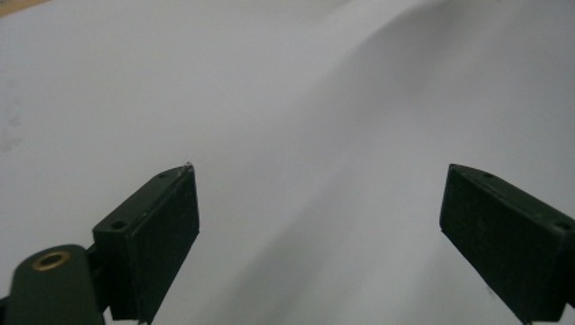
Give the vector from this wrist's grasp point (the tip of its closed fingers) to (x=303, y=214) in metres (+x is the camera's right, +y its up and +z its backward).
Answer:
(-0.001, -0.021, -0.049)

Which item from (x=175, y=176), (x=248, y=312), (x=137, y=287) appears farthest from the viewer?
(x=248, y=312)

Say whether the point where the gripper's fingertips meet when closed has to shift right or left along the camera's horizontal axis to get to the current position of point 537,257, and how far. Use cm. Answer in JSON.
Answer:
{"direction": "right", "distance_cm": 4.7}

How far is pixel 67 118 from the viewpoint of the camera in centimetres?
20.8

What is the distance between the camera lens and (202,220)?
0.530 ft

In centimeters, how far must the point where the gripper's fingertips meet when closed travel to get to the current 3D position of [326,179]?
6.3

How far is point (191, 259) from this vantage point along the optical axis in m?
0.149

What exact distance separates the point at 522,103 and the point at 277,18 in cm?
21.4

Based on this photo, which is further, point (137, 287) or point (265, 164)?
point (265, 164)

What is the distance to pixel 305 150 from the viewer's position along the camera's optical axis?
18.8 cm

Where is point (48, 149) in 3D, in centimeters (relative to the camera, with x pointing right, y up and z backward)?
(-15.8, 0.9, -19.2)

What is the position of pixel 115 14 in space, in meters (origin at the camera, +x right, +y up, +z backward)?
(-0.171, 0.147, -0.289)

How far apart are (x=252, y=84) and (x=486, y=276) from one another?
0.620 ft

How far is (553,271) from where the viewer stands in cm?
6.3

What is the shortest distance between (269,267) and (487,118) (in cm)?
17.7

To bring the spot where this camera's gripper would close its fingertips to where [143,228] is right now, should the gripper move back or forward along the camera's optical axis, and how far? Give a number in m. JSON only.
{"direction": "back", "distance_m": 0.047}

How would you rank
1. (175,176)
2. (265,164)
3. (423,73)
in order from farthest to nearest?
(423,73)
(265,164)
(175,176)

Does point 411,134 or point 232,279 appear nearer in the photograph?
point 232,279

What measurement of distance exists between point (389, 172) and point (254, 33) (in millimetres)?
178

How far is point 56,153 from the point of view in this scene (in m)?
0.190

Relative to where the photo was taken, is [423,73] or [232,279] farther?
[423,73]

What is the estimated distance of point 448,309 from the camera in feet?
0.439

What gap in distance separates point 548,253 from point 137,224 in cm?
9.1

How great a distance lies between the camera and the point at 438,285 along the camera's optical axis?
0.459ft

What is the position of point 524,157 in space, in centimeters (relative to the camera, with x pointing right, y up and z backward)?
(14.7, 0.3, -18.1)

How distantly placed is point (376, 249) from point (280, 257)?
4.9 cm

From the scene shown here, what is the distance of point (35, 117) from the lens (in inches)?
8.22
